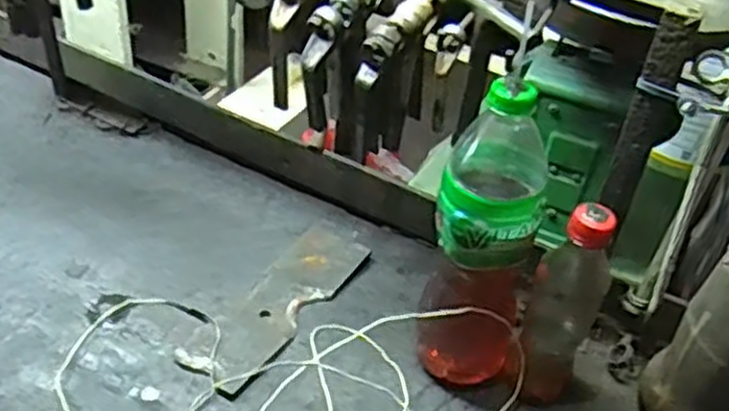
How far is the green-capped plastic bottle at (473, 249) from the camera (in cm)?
58.8
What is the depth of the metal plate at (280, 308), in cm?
71.0
